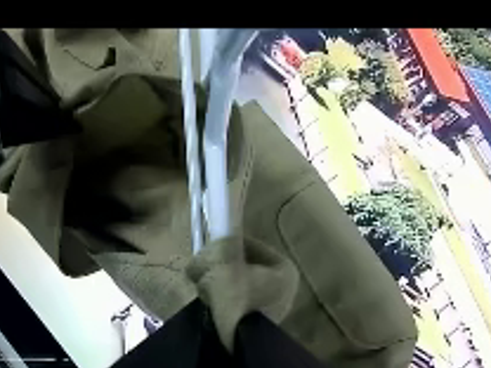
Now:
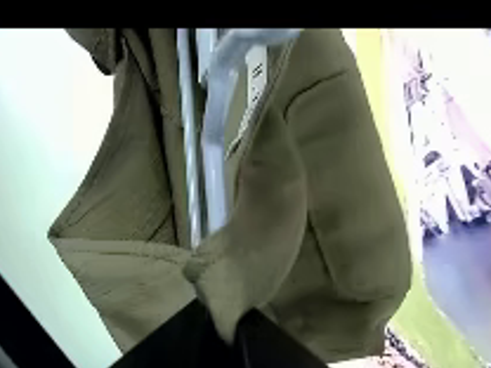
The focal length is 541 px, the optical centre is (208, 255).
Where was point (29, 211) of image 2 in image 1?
[90, 299]
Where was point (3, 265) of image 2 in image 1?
[66, 345]
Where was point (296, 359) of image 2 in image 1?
on the gripper
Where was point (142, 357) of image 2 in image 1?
on the gripper
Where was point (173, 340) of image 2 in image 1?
on the gripper
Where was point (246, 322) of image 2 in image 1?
on the gripper
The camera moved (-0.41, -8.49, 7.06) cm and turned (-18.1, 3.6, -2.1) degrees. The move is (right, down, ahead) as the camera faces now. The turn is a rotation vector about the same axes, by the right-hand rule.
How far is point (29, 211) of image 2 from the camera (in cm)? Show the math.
In image 1: (90, 299)
Lens distortion: small
Corrected for the turn = (90, 299) rotated by (18.1, -3.6, 2.1) degrees = (52, 120)
Disparity in y = 120 − 211 = -91 px
Pixels from centre = 120 − 255 = -135 px
Depth = (focal length × move down − pixels from centre × move ahead) ÷ disparity = (541 × (-8.49) − (-135) × 7.06) ÷ (-91) = (-4593.09 − (-953.1)) ÷ (-91) = -3639.99 ÷ (-91) = 40.0 cm
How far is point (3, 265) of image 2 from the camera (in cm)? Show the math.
In image 1: (66, 345)
Lens distortion: small
Corrected for the turn = (66, 345) rotated by (18.1, -3.6, 2.1) degrees = (29, 167)
Disparity in y = 167 − 265 = -98 px
Pixels from centre = 167 − 255 = -88 px
Depth = (focal length × move down − pixels from centre × move ahead) ÷ disparity = (541 × (-8.49) − (-88) × 7.06) ÷ (-98) = (-4593.09 − (-621.28)) ÷ (-98) = -3971.81 ÷ (-98) = 40.5 cm
